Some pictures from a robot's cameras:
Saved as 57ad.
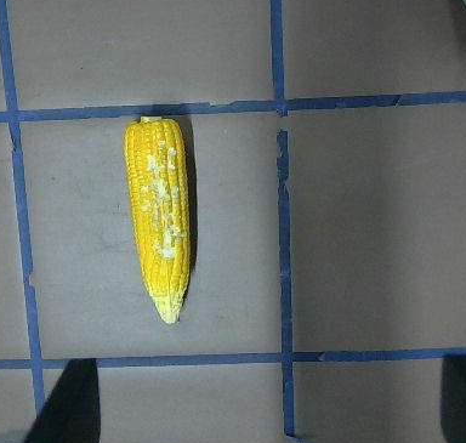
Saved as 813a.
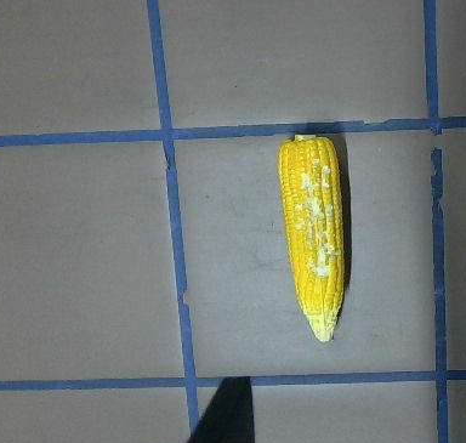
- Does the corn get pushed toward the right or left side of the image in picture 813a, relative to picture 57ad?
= right
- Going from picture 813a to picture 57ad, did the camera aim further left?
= no
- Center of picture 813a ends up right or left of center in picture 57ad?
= left
